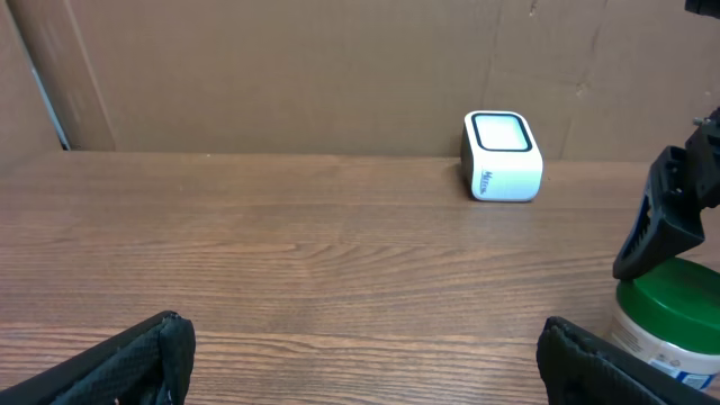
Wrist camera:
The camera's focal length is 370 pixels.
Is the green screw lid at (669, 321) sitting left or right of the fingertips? right
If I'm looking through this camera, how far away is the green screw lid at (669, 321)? about 20.9 cm
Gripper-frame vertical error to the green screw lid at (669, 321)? 8.1 cm down
